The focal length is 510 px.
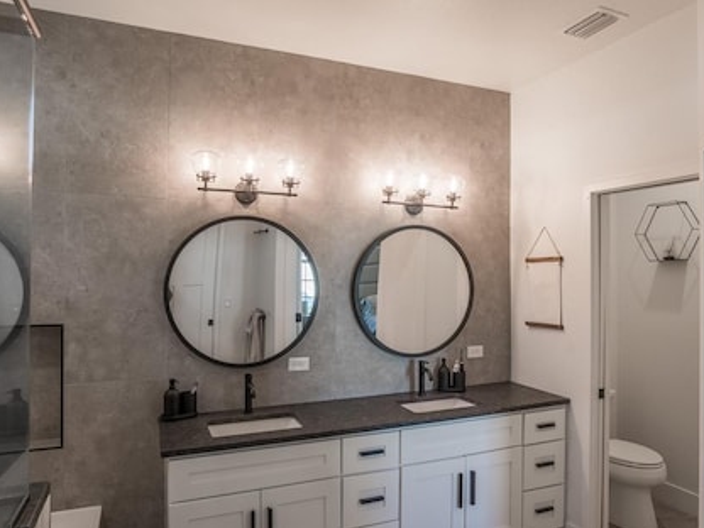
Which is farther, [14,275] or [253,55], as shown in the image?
[253,55]

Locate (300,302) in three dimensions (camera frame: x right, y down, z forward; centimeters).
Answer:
(-28, 22, 296)

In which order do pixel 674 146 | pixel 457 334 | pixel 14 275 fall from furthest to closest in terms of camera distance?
pixel 457 334 → pixel 674 146 → pixel 14 275

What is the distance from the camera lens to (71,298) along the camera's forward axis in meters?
2.62

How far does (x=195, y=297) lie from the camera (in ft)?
9.15

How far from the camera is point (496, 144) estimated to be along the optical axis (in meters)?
3.47

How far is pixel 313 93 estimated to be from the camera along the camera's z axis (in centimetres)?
304

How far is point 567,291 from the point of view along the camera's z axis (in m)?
2.95

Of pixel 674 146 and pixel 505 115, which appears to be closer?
pixel 674 146

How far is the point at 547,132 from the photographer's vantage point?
319 centimetres

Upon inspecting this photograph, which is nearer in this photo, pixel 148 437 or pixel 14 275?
pixel 14 275

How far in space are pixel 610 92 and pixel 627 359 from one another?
214 cm

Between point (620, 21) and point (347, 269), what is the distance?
1966 mm

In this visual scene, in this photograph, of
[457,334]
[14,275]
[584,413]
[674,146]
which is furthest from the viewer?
[457,334]

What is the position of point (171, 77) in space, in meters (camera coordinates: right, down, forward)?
(-0.93, -0.98, 2.80)

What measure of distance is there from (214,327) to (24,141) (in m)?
1.25

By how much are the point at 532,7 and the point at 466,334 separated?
1946 millimetres

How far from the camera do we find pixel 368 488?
2.51m

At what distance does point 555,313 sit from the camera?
9.94 ft

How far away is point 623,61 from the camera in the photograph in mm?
2664

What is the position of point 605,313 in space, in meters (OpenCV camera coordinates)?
(1.47, 0.29, 2.82)

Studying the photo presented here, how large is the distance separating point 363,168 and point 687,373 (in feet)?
8.68

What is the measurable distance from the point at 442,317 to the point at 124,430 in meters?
1.90
